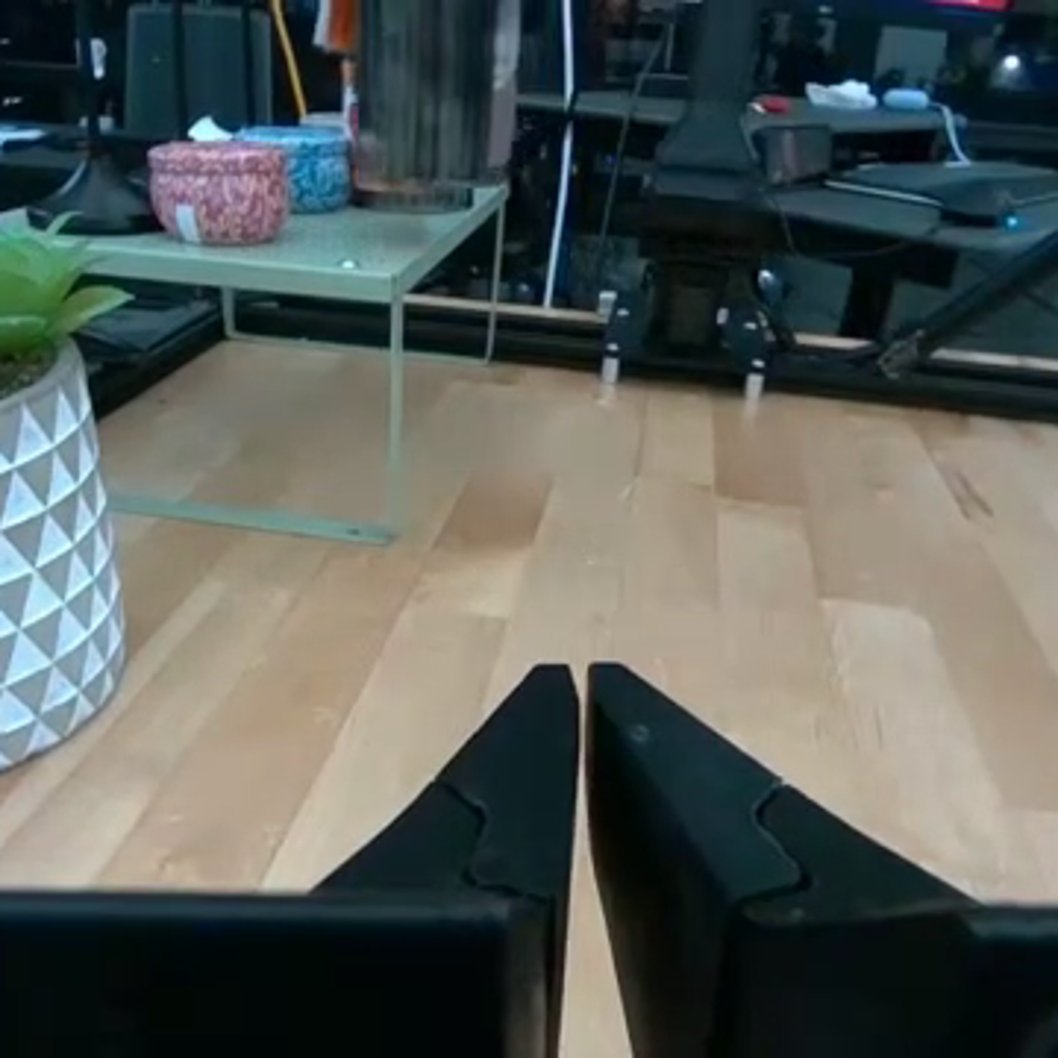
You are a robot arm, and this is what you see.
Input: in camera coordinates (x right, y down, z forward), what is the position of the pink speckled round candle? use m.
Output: (-0.116, -0.157, 0.415)
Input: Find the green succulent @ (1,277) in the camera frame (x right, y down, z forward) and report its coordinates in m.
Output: (-0.140, -0.076, 0.274)
